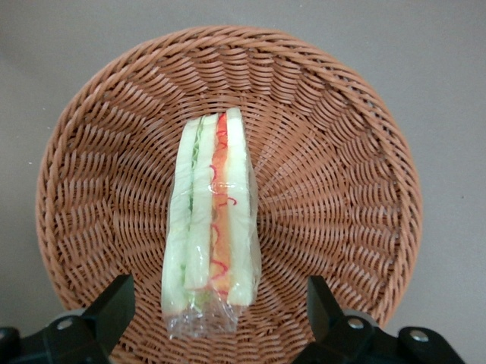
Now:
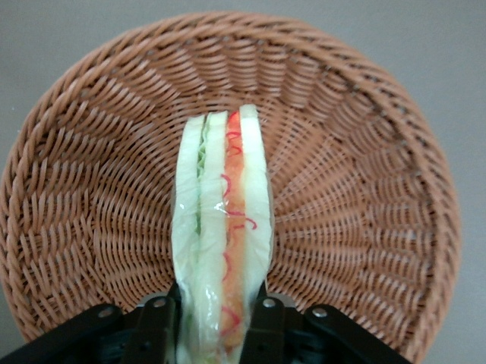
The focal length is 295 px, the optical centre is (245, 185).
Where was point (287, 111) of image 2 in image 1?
[277, 106]
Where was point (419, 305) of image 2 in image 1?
[389, 270]
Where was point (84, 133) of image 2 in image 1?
[106, 128]
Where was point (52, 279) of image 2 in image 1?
[80, 252]
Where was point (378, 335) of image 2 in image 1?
[357, 298]
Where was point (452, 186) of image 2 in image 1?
[413, 168]
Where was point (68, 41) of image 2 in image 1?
[90, 50]
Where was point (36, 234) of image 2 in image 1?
[67, 213]
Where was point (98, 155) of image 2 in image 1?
[116, 146]
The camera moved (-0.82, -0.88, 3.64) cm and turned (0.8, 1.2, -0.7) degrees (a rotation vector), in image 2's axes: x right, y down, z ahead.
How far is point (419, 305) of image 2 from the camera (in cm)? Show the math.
Same point in image 1: (389, 270)
Lens distortion: small
With the camera's turn undone = (389, 270) rotated by (-0.8, -1.2, 0.7) degrees = (381, 275)
Shift in x = 381 - 419 = -38 px
Pixels from centre = 381 - 245 = 136 px
Depth = (focal length * move right - pixels from centre * move ahead) / shift = (295 * (-0.82) - 136 * 3.64) / (-38) = (-241.9 - 495.04) / (-38) = -736.94 / (-38) = 19.4 cm
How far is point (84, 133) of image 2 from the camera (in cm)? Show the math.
Same point in image 1: (106, 128)
Lens distortion: small
With the camera's turn undone = (106, 128) rotated by (-0.8, -1.2, 0.7) degrees = (99, 130)
Shift in x = 99 - 84 = 15 px
Pixels from centre = 99 - 245 = -146 px
Depth = (focal length * move right - pixels from centre * move ahead) / shift = (295 * (-0.82) - (-146) * 3.64) / 15 = (-241.9 - (-531.44)) / 15 = 289.54 / 15 = 19.3 cm
